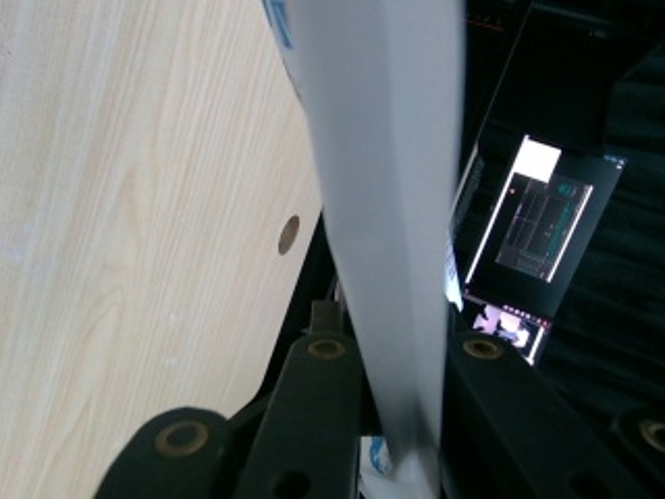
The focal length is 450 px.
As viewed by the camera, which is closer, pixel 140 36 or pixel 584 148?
pixel 140 36

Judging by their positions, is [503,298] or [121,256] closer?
[121,256]

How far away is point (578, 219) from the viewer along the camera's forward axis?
1.789 metres

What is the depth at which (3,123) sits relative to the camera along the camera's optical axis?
18.2 cm

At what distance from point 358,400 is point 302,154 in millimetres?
427

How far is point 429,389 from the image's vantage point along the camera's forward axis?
0.070 metres

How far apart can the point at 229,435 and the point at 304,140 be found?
1.398 feet

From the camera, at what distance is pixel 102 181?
9.45 inches

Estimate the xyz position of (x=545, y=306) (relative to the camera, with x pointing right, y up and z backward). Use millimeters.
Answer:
(895, -239, -1876)

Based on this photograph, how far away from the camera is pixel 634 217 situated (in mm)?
2057

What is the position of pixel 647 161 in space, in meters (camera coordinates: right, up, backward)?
(1.428, 0.401, -2.007)

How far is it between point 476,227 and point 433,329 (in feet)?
6.272

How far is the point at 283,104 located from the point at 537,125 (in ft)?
5.497

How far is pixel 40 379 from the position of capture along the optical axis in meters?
0.250

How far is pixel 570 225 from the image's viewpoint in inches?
70.83

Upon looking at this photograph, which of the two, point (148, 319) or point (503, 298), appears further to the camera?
point (503, 298)

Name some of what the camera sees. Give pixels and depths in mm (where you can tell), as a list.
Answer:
- lit screen [543, 213]: 1812 mm
- pouch [383, 208]

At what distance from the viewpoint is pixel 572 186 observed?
5.813 ft
